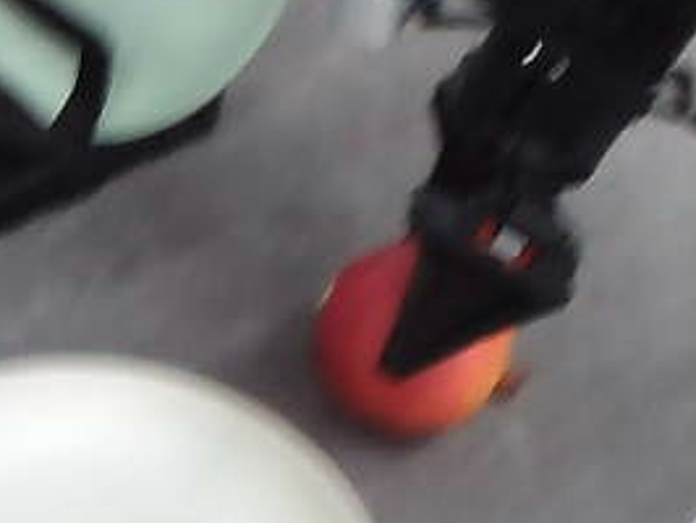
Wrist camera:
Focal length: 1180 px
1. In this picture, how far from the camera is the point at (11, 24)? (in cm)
57.0 centimetres
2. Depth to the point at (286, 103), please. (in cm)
65.1 centimetres
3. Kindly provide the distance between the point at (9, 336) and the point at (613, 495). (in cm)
26.4 centimetres
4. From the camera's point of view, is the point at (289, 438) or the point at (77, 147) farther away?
the point at (77, 147)
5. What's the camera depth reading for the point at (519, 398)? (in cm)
53.7 centimetres
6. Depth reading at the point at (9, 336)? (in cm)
49.1 centimetres
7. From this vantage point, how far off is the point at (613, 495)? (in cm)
50.8 centimetres
